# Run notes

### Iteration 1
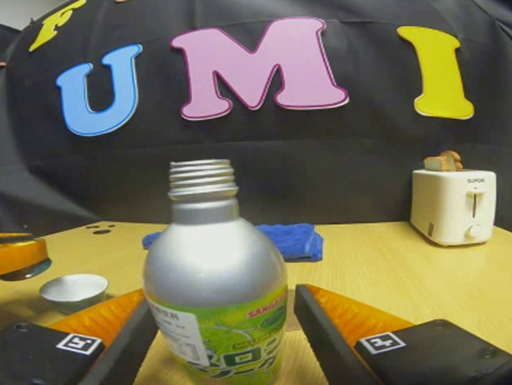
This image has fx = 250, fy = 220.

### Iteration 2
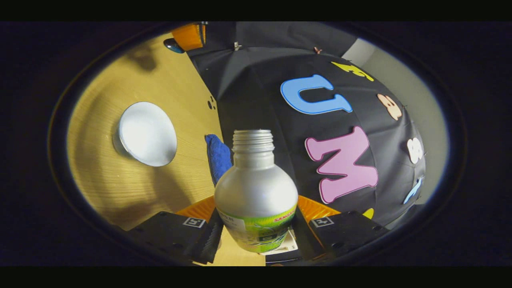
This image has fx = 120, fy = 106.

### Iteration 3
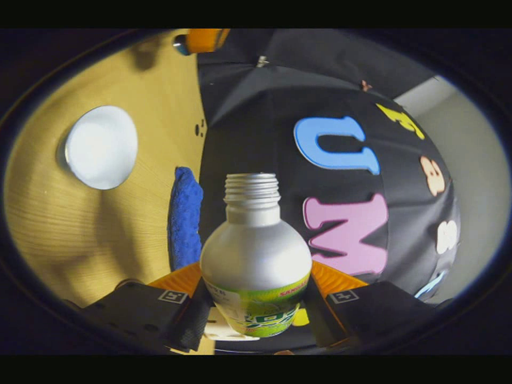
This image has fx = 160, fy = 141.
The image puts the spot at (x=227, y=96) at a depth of 54.6 cm.
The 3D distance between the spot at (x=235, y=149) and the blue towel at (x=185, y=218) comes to 33.0 cm.
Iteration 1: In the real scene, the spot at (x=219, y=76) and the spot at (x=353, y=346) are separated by 55.7 cm, point to point.
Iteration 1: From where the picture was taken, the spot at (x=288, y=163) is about 54.9 cm away.
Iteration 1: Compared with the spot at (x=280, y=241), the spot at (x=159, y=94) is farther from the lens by 7.1 cm.
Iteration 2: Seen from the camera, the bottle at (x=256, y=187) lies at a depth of 8.0 cm.
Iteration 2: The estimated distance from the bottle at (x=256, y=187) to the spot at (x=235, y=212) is 2.7 cm.
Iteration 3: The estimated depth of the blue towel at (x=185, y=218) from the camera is 31.7 cm.
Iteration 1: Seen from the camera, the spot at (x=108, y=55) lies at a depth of 44.2 cm.
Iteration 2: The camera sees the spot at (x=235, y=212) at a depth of 7.6 cm.
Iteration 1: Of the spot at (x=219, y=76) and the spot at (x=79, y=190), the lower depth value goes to the spot at (x=219, y=76).
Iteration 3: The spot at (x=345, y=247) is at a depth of 41.0 cm.
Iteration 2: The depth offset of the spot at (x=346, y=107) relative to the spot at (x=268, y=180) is 29.9 cm.
